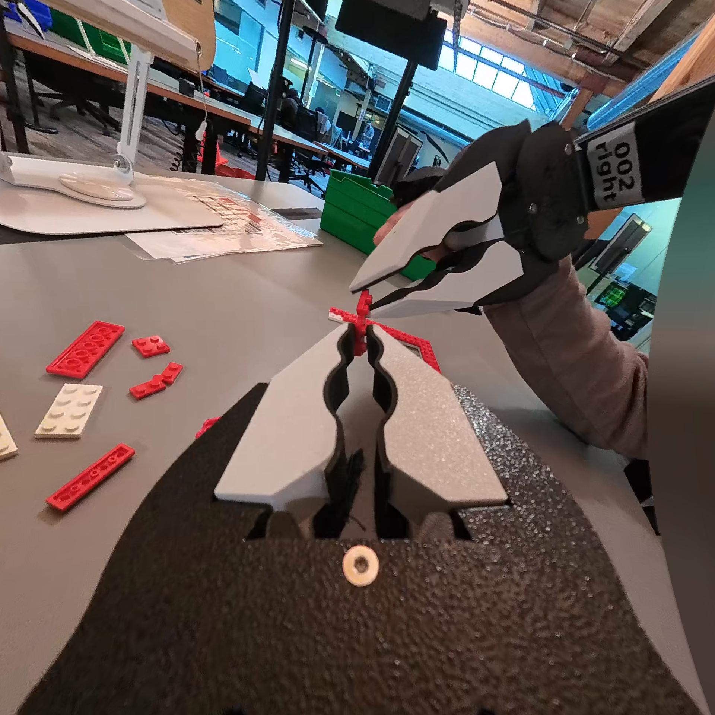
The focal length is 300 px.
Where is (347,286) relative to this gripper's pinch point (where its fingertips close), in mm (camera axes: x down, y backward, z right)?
(-84, -268, -14)

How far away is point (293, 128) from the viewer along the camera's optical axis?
13.800ft

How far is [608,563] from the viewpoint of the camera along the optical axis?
5.4 cm

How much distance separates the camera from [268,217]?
510mm

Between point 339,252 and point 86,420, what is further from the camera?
point 339,252

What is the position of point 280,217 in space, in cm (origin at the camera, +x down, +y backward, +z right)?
(-25.1, -53.8, -13.7)

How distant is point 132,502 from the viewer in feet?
0.436

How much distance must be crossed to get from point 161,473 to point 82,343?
10.1 cm

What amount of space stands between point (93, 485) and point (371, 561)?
0.140 m

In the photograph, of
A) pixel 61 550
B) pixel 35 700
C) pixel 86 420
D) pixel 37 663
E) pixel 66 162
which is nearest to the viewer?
pixel 35 700

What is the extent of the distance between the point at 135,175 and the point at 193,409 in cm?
42.4

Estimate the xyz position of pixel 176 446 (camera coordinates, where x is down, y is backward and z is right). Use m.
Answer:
(0.047, -0.159, -0.096)

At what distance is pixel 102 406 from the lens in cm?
16.0

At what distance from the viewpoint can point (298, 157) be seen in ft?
14.194

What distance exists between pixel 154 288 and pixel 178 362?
95mm

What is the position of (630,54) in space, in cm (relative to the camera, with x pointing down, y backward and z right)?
(-426.2, -422.6, 384.3)

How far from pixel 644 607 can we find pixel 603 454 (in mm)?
169

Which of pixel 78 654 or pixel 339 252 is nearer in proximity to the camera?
pixel 78 654

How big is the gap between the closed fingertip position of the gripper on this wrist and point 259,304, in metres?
0.178

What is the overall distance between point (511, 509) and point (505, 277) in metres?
0.147

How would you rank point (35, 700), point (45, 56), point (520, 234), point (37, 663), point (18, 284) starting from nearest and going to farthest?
point (35, 700) < point (37, 663) < point (520, 234) < point (18, 284) < point (45, 56)

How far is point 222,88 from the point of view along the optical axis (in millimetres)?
4151

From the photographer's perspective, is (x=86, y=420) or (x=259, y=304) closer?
(x=86, y=420)

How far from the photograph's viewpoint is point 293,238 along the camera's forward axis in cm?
47.9

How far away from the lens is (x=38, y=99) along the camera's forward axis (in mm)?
2960

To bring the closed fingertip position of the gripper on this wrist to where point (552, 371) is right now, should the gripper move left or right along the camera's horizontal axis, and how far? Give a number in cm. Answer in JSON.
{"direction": "right", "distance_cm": 18.8}

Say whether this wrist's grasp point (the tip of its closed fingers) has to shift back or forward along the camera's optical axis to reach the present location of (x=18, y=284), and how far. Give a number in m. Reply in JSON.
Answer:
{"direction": "forward", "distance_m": 0.047}
